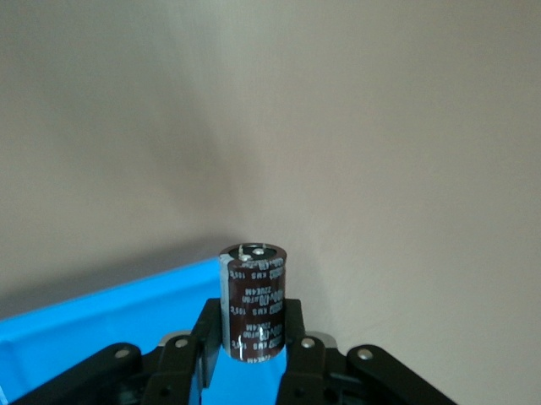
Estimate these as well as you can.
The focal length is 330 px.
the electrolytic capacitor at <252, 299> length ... 53mm.
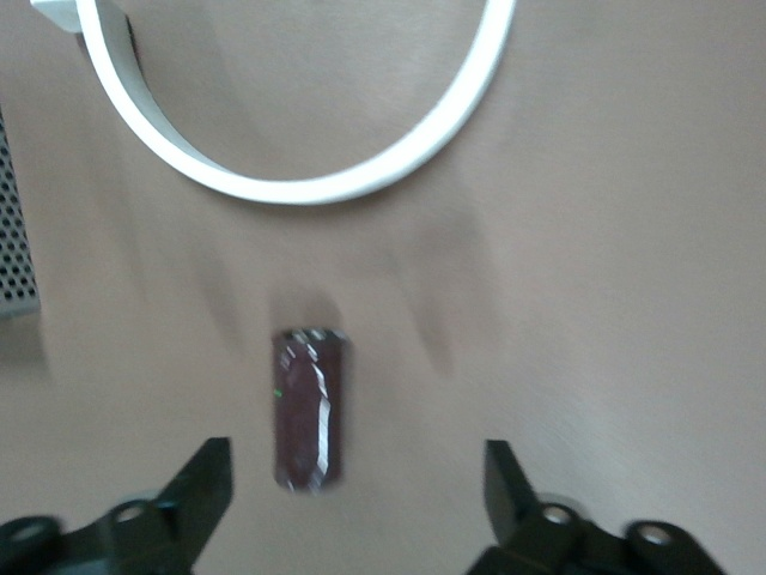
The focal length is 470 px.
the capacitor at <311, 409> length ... 65mm.
